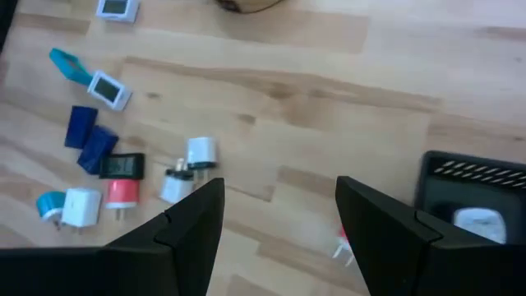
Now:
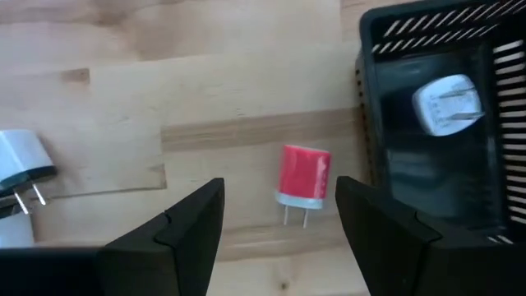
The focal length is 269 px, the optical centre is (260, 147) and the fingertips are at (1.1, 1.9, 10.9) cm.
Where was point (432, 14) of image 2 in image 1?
[480, 165]
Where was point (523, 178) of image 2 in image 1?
out of view
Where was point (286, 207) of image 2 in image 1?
[339, 247]
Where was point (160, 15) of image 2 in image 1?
[308, 101]
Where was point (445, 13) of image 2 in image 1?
[490, 167]
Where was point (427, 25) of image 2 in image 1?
[478, 169]
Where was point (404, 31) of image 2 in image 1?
[460, 167]
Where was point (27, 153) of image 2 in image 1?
[210, 152]
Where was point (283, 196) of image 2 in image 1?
[341, 239]
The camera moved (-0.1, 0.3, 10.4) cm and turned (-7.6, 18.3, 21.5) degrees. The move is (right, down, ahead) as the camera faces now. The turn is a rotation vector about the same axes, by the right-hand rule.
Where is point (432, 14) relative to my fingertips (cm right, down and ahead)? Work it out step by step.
Match in image 1: (480, 165)
Lens distortion: small
With the camera's turn undone = (480, 165) rotated by (7.6, -18.3, -21.5) degrees = (354, 75)
Parallax in x = 354 - 432 = -78 px
Pixels from centre = 354 - 260 = 94 px
Depth = (focal length × move right - pixels from centre × move ahead) / parallax = (269 × (-0.1) - 94 × 10.4) / (-78) = (-26.9 - 977.6) / (-78) = -1004.5 / (-78) = 12.9 cm
Right of the camera = (x - centre x) × depth / focal length = (432 - 260) × 12.9 / 269 = 8.2 cm
Down from the camera = (y - centre y) × depth / focal length = (14 - 147) × 12.9 / 269 = -6.4 cm
From the fingertips = (right, down, depth) - fingertips = (8.2, -6.4, 12.9) - (1.1, 1.9, 10.9) = (7.1, -8.3, 2.0) cm
Would closing now pinch that exact spot? no
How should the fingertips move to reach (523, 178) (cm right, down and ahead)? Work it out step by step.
Match in image 1: out of view, so can't triangulate
Depth ≈ 17.3 cm
Right of the camera ≈ 17.2 cm
Down from the camera ≈ 2.0 cm
From the fingertips = (right, down, depth) - fingertips = (17.2, 2.0, 17.3) - (1.1, 1.9, 10.9) = (16.1, 0.1, 6.4) cm
Would closing now pinch that exact spot? no
